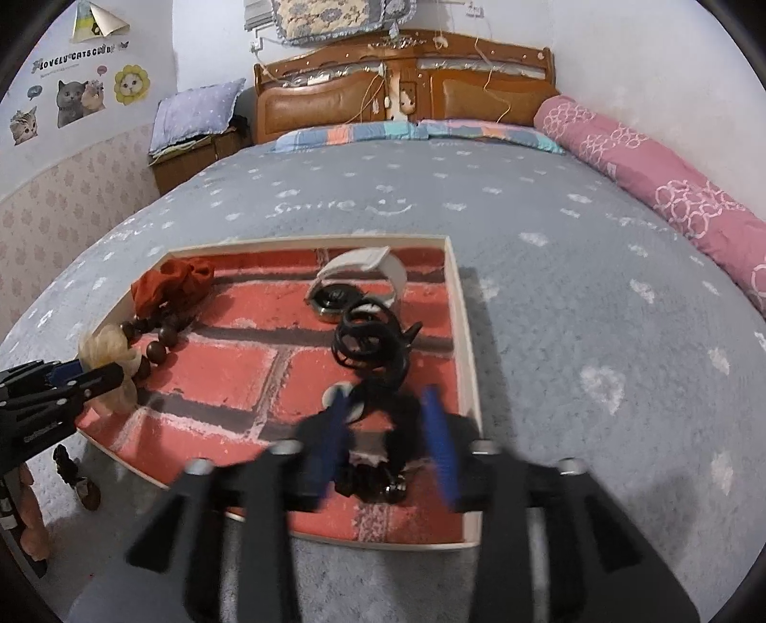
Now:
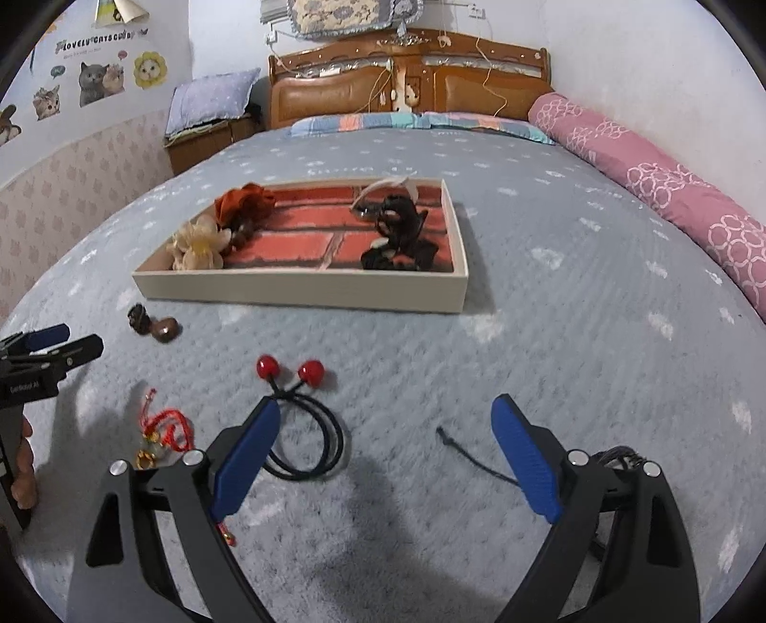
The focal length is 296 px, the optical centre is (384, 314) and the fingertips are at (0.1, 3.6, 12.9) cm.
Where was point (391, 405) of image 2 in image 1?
out of view
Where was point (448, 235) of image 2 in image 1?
[455, 357]
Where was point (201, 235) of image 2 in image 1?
[106, 353]
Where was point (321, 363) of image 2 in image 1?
out of view
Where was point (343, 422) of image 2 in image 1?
out of view
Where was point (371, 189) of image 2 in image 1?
[337, 270]
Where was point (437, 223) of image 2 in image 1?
[438, 322]
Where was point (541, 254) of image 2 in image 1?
[595, 383]
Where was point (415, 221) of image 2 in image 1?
[399, 349]
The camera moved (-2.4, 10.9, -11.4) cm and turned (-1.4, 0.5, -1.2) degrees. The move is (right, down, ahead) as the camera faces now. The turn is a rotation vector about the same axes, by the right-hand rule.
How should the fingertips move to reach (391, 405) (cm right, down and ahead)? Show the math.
Same point in image 1: out of view, so can't triangulate
Depth by eye ≈ 16.2 cm
Right of the camera ≈ 0.4 cm
Down from the camera ≈ 5.2 cm
Offset = (right, down, depth) − fingertips = (0.4, 5.2, 16.2) − (0.1, 3.6, 12.9) = (0.3, 1.6, 3.3) cm
If I closed now, would that point be between the fingertips? no
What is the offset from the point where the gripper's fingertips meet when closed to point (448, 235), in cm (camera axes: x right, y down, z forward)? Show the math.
Same point in image 1: (455, 357)
Lens distortion: small
Without the rotation = (455, 357) rotated by (1.4, -0.5, 1.2) degrees = (451, 351)
Parallax in y = 351 − 235 = 116 px
Pixels from centre = 351 − 314 = 37 px
Depth = (focal length × move down − pixels from centre × move ahead) ÷ parallax = (296 × 10.9 − 37 × (-11.4)) ÷ 116 = (3226.4 − (-421.8)) ÷ 116 = 3648.2 ÷ 116 = 31.4 cm
Right of the camera ≈ 7.1 cm
Down from the camera ≈ -8.8 cm
Offset = (right, down, depth) − fingertips = (7.1, -8.8, 31.4) − (0.1, 3.6, 12.9) = (7.0, -12.4, 18.5) cm
If I closed now, would that point be between the fingertips? no
